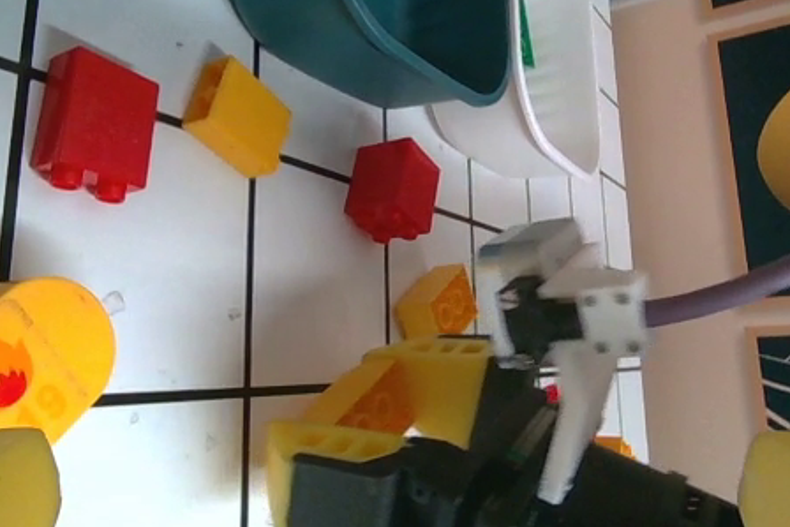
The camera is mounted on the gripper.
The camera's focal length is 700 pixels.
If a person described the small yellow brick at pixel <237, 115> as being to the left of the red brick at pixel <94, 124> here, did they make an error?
Yes

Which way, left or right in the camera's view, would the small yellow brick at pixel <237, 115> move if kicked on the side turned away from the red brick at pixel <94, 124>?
Left

